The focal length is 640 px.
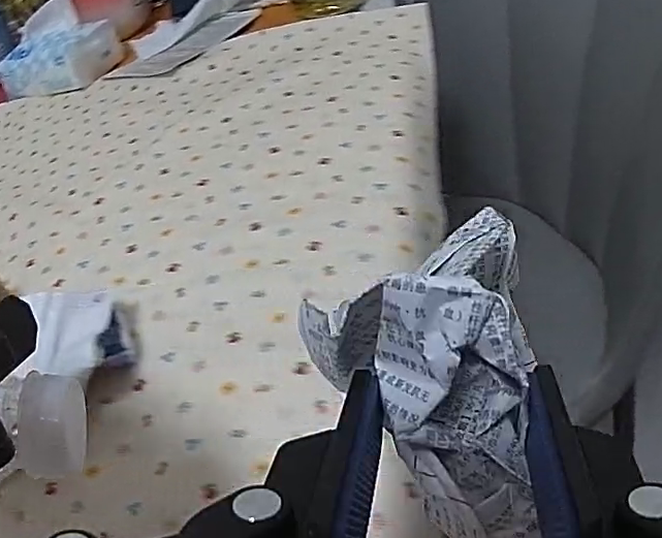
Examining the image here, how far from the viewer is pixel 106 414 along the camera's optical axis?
0.308 m

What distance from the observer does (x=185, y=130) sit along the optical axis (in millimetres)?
515

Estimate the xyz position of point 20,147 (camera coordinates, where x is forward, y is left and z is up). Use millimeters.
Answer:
(596, 328, 117)

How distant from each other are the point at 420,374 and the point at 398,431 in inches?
0.48

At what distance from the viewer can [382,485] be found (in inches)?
9.80

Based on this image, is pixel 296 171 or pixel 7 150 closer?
pixel 296 171

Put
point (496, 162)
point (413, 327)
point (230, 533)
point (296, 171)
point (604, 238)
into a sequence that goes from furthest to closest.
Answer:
point (496, 162) > point (604, 238) > point (296, 171) > point (413, 327) > point (230, 533)

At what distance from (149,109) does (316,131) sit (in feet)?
0.655

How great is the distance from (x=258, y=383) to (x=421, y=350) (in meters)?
0.197

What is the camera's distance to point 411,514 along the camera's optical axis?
0.242 metres

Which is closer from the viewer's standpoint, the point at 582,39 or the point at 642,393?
the point at 582,39

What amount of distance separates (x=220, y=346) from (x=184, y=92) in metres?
0.335

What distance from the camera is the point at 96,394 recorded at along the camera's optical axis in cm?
32.0

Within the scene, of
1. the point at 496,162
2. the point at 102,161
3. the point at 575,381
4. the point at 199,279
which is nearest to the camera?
the point at 199,279

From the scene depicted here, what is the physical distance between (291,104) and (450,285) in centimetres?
41.2

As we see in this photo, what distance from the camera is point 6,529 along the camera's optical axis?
0.267 meters

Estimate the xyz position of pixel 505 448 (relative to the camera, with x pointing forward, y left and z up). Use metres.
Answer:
(0.115, -0.032, -0.035)

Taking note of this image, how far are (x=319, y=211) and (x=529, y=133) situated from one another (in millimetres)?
448

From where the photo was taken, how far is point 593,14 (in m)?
0.595

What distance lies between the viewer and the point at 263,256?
0.368 metres

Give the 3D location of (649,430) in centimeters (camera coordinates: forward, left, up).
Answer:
(96.2, -53.0, -28.6)

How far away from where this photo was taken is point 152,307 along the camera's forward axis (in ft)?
1.181
